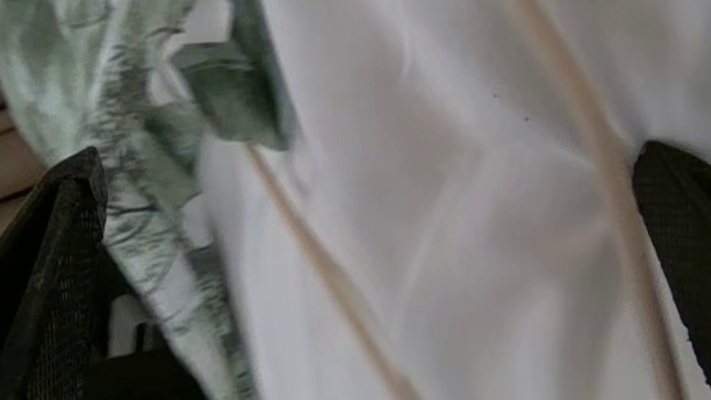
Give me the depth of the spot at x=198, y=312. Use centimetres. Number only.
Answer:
28.2
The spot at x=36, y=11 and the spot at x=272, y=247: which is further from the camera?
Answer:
spot at x=36, y=11
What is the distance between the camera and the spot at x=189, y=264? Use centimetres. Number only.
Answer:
27.4
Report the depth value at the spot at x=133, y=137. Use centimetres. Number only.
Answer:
24.7
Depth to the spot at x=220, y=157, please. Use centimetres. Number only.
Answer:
24.3
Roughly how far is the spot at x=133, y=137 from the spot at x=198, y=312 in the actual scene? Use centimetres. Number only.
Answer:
7.4
